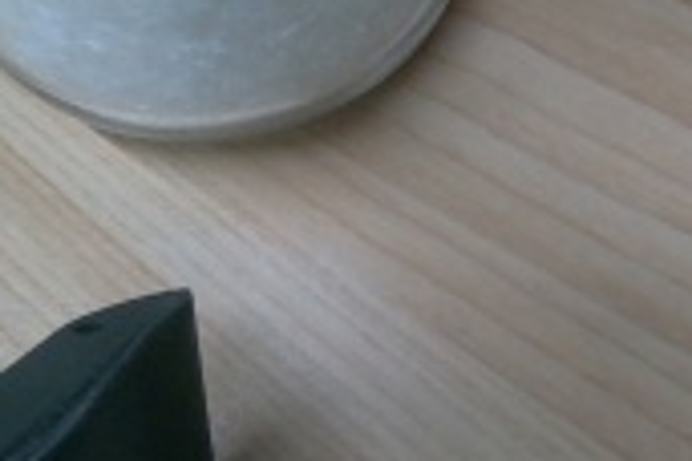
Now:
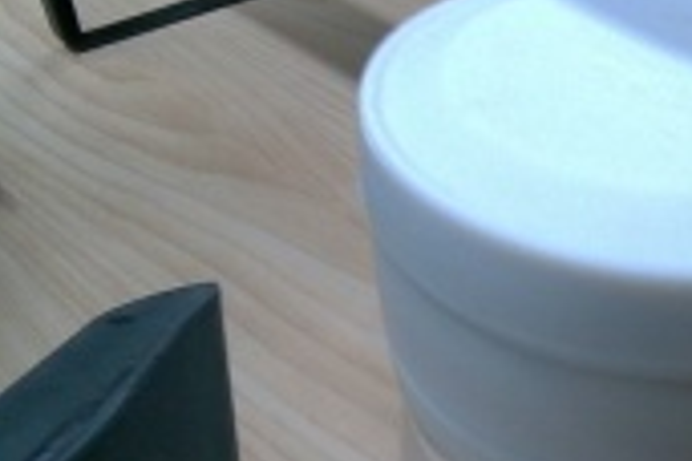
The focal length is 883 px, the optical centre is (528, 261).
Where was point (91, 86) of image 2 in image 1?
out of view
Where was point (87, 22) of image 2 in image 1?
out of view
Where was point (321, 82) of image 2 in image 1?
out of view
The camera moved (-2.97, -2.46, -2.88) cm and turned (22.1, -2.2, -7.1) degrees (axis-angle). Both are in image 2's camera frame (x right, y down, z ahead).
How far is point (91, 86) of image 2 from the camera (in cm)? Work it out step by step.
Match in image 1: out of view, so can't triangulate
Depth by eye ≈ 39.2 cm
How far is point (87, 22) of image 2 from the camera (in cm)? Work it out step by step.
Match in image 1: out of view, so can't triangulate
Depth by eye ≈ 43.8 cm
